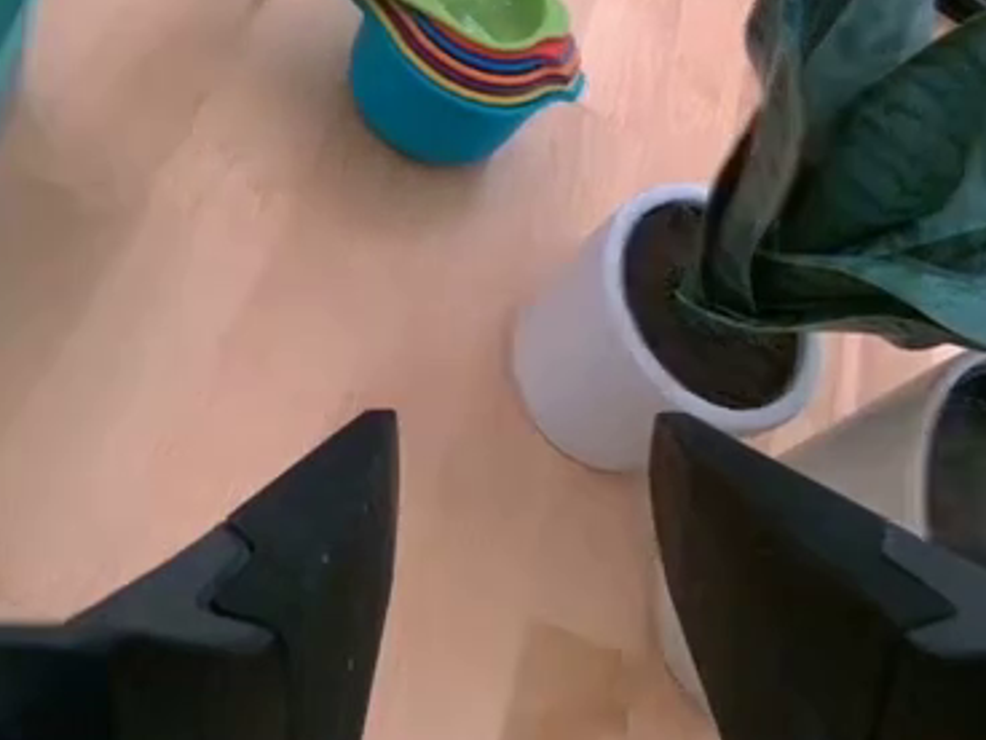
Q1. How far off is the plant pots at (647,357) from the hand's fingertips? [centimeters]
A1. Approx. 18.9cm

